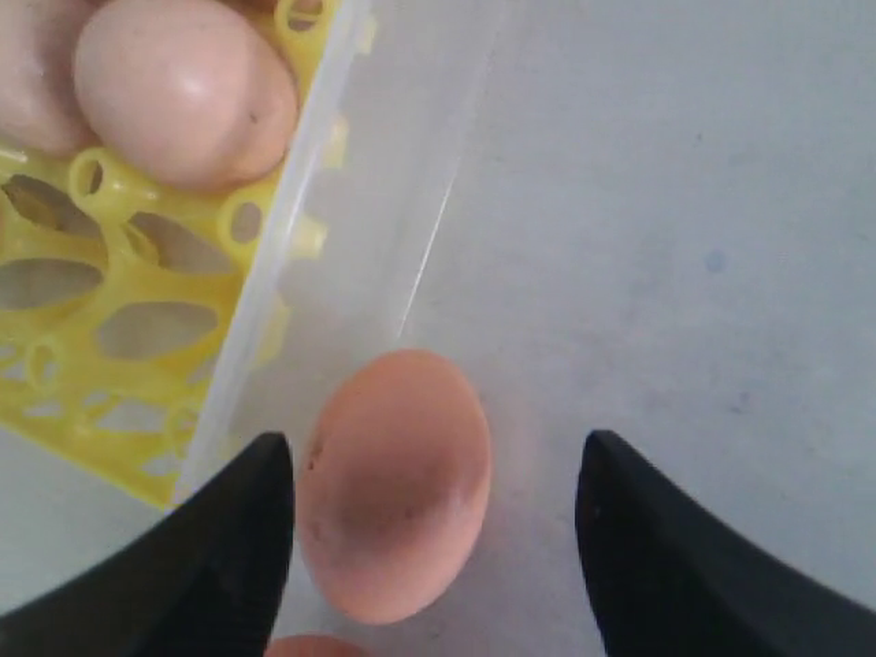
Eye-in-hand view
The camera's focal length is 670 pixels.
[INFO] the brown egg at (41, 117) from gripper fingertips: 12 centimetres
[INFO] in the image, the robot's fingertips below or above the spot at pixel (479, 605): above
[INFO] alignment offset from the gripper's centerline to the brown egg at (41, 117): left 9 centimetres and up 6 centimetres
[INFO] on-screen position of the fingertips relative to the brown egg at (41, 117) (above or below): below
